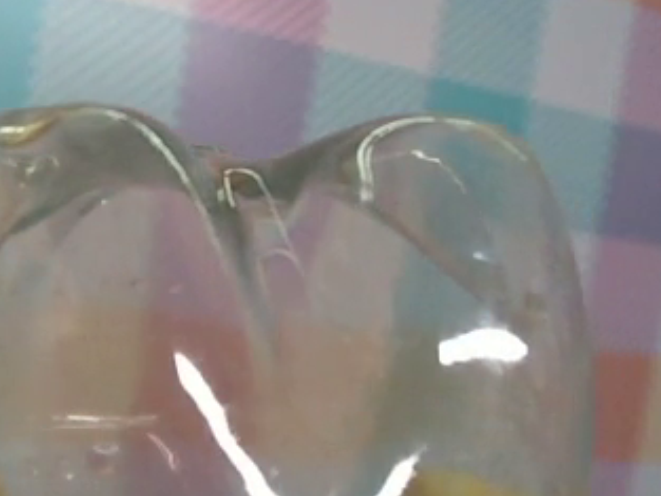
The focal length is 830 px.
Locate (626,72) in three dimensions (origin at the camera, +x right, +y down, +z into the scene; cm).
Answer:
(21.9, -13.3, 66.2)

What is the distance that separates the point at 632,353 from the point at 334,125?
1.090ft

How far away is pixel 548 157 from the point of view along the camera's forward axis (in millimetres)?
632

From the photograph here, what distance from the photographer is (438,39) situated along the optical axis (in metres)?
0.568

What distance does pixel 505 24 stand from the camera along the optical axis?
596 millimetres

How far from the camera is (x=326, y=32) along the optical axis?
52.3 centimetres

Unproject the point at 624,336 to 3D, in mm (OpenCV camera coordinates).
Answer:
(226, 68, 699)

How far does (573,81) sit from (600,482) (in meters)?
0.319

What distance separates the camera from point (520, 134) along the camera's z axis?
61.6 cm

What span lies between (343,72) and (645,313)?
1.108 ft

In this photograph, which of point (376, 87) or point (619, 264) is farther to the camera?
point (619, 264)

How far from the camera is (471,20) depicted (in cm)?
58.1

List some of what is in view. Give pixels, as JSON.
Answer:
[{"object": "clear bottle", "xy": [203, 421]}]

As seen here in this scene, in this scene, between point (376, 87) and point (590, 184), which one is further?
point (590, 184)

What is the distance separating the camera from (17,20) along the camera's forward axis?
1.385ft

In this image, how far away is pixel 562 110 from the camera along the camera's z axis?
634 mm

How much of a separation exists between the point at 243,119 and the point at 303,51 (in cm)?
5.9
